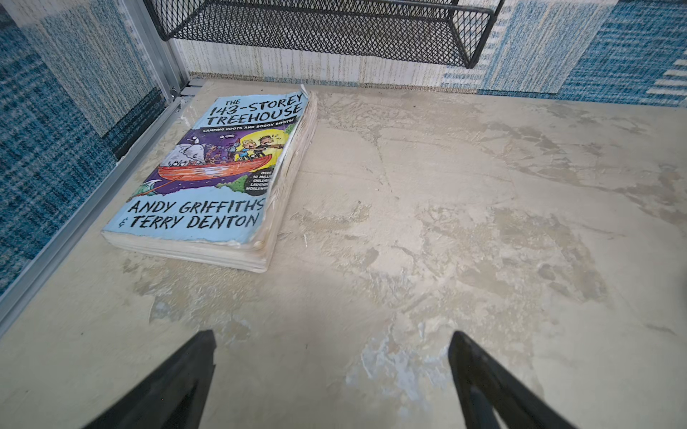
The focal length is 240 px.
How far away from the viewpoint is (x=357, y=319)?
0.545 feet

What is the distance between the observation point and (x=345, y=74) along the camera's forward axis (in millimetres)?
389

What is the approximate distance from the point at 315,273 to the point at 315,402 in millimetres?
75

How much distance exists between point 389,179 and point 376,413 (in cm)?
18.2

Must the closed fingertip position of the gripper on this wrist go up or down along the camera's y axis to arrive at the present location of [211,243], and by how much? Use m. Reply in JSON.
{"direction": "up", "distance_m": 0.029}

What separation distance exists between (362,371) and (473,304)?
0.306ft

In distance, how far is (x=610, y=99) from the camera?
40.6 centimetres

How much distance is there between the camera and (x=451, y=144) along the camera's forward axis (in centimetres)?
29.1

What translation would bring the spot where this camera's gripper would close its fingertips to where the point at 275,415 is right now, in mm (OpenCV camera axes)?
(-32, 58, 39)

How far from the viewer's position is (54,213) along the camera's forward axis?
0.779ft

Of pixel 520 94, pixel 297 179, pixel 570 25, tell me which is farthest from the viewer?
pixel 520 94

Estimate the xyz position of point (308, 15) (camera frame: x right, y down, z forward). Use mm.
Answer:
(-30, -229, 305)

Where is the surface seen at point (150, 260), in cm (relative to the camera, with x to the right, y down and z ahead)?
(-14.1, 3.8, 18.7)

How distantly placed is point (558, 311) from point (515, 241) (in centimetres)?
5.6

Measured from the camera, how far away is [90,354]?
14.8 centimetres

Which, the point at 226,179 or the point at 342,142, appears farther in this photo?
the point at 342,142

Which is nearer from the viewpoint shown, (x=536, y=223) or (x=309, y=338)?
(x=309, y=338)

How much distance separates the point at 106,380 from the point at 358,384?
14.9cm

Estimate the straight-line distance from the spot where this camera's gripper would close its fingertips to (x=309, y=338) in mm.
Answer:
71

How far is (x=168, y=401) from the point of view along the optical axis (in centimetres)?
6.4

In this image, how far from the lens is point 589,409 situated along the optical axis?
0.462 feet

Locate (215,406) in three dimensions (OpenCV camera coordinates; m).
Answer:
(-0.066, 0.105, 0.135)

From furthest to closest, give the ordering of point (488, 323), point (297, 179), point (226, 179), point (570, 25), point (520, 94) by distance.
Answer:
point (520, 94) → point (570, 25) → point (297, 179) → point (226, 179) → point (488, 323)

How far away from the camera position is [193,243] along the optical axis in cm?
16.4

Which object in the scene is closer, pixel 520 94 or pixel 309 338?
pixel 309 338

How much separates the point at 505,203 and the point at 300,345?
22.4 cm

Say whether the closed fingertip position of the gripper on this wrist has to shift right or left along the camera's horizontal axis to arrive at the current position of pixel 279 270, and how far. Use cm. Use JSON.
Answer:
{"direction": "left", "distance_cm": 4.1}
